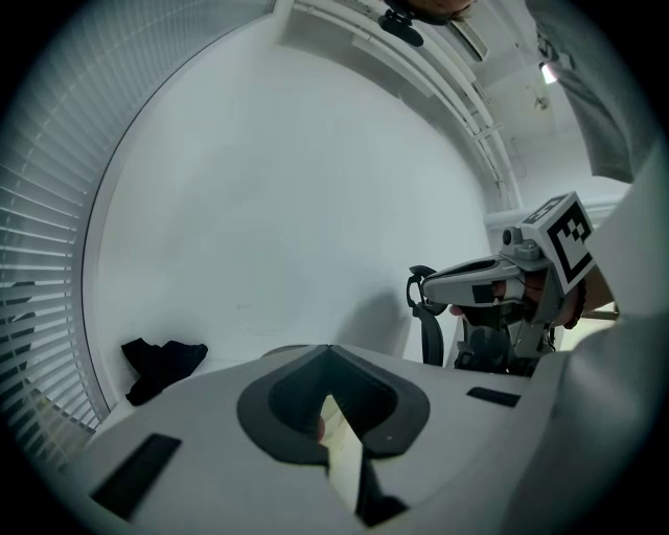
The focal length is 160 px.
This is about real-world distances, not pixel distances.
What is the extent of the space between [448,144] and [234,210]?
2284 millimetres

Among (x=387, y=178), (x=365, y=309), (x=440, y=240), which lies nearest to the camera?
(x=365, y=309)

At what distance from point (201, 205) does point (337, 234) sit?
515 millimetres

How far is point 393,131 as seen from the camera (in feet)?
2.827

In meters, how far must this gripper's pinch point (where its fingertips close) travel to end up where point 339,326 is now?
0.565

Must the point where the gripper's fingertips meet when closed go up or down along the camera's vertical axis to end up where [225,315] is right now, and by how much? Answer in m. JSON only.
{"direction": "down", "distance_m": 0.108}

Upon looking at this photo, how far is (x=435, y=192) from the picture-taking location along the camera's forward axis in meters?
1.028

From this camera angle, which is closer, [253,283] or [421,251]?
[253,283]

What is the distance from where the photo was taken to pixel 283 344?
537 mm

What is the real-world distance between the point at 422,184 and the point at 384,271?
75.0 centimetres

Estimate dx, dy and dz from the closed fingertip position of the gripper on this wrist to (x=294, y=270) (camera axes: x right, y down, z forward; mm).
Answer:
(-146, -41, 452)

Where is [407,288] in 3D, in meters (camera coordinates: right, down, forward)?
(0.304, 0.091, 0.601)

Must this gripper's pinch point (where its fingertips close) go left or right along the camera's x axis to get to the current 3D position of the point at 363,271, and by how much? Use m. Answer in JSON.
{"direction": "right", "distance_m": 0.131}

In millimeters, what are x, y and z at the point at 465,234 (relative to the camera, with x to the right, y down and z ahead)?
(1322, -319, 1271)

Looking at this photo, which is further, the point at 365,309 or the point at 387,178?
the point at 387,178

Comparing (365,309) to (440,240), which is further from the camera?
(440,240)

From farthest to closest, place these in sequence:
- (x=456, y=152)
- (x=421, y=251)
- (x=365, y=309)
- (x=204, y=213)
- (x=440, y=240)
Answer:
(x=456, y=152) > (x=440, y=240) > (x=421, y=251) > (x=365, y=309) > (x=204, y=213)

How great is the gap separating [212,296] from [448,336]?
162.5 cm

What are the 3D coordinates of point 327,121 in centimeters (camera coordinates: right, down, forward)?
(-2.3, -74.2, 63.5)

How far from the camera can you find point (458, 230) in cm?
118.6

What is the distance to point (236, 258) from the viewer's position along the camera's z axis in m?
0.475

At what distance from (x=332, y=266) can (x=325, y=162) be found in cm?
46.8

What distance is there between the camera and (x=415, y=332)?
871mm

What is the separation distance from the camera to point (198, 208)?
0.413 metres

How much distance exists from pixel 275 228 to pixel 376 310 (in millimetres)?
580

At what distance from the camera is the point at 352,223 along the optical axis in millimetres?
678

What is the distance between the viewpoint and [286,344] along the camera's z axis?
0.541m
